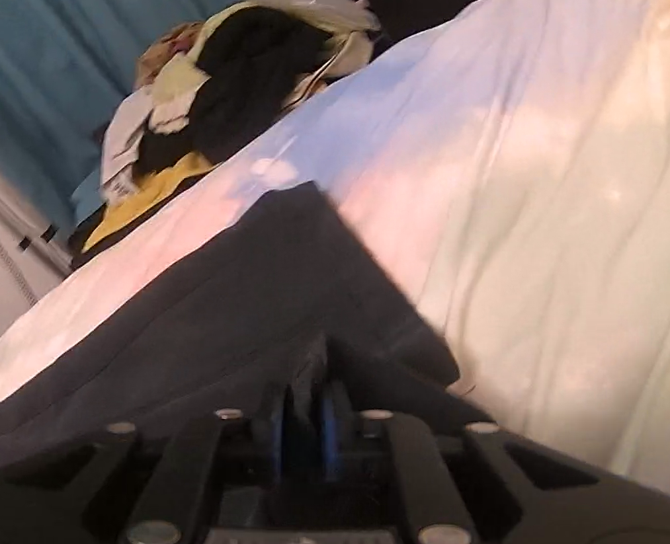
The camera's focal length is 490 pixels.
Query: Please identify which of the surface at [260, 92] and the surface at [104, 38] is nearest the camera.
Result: the surface at [260, 92]
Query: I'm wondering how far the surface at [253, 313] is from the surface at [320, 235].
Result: about 2.7 inches
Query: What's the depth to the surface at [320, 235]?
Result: about 13.0 inches
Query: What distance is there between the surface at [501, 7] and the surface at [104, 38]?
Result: about 47.2 inches
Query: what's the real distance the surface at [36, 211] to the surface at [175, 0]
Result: about 28.2 inches
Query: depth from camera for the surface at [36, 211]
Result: about 45.5 inches
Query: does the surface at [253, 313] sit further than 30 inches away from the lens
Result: no
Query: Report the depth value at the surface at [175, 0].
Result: about 47.6 inches
